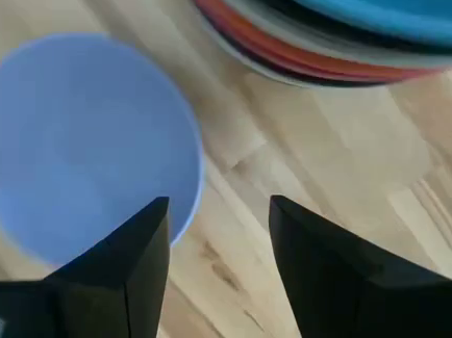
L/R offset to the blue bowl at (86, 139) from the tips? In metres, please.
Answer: 0.084 to the left
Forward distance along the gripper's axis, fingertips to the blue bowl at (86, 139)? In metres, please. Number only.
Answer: 0.127
